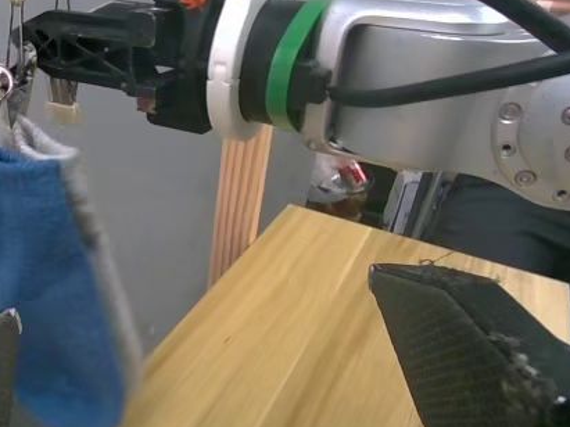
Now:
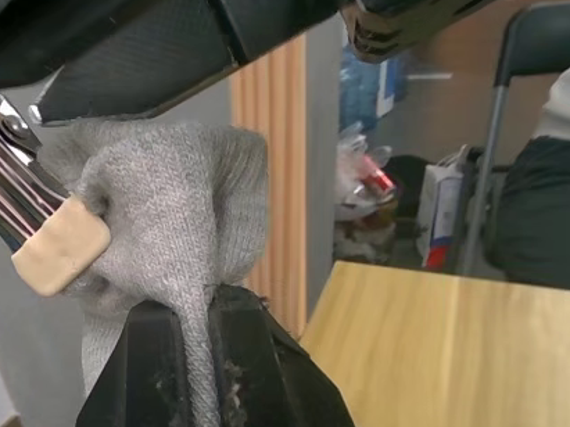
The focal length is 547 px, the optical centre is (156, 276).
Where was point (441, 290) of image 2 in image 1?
[357, 233]
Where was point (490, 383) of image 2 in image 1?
[369, 288]
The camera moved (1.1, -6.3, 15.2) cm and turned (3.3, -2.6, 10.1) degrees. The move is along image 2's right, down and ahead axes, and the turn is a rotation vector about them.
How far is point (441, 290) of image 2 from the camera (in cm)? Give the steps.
Same point in image 1: (357, 233)
Lens distortion: small
Corrected for the turn = (357, 233) rotated by (-3.3, 2.6, -10.1) degrees = (376, 227)
Parallax in x = 376 − 441 = -65 px
Pixels from centre = 376 − 156 = 220 px
Depth = (focal length × move right − pixels from centre × move ahead) ÷ parallax = (547 × 1.1 − 220 × 15.2) ÷ (-65) = (601.7 − 3344) ÷ (-65) = -2742.3 ÷ (-65) = 42.2 cm
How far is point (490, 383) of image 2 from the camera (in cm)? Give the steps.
Same point in image 1: (369, 288)
Lens distortion: small
Corrected for the turn = (369, 288) rotated by (-3.3, 2.6, -10.1) degrees = (400, 279)
Parallax in y = 279 − 383 = -104 px
Pixels from centre = 279 − 276 = 3 px
Depth = (focal length × move down − pixels from centre × move ahead) ÷ parallax = (547 × (-6.3) − 3 × 15.2) ÷ (-104) = (-3446.1 − 45.6) ÷ (-104) = -3491.7 ÷ (-104) = 33.6 cm
